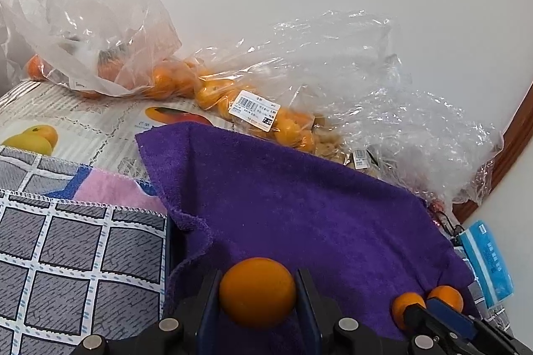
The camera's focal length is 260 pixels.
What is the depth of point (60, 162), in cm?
15.5
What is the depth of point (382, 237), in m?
0.27
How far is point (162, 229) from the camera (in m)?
0.16
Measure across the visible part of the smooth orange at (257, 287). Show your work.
True span ≈ 3.1 cm
Endpoints: (257, 257), (257, 328)
Span in the image = 328 - 257 = 71 px
